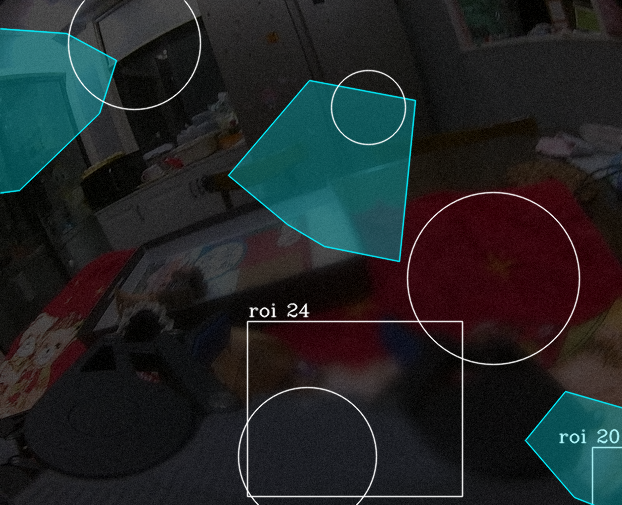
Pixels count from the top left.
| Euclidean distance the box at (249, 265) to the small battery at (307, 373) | 17.7 centimetres |
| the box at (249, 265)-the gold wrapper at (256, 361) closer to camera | the gold wrapper |
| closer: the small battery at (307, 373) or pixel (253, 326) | the small battery at (307, 373) |
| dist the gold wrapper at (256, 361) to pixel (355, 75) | 138.1 centimetres |
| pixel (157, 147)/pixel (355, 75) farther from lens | pixel (157, 147) |
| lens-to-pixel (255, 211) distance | 41.2 centimetres |
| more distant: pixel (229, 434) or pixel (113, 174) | pixel (113, 174) |
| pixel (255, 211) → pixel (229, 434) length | 38.2 centimetres |
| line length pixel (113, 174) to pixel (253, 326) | 201.0 centimetres |
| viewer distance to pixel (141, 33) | 154.8 centimetres |
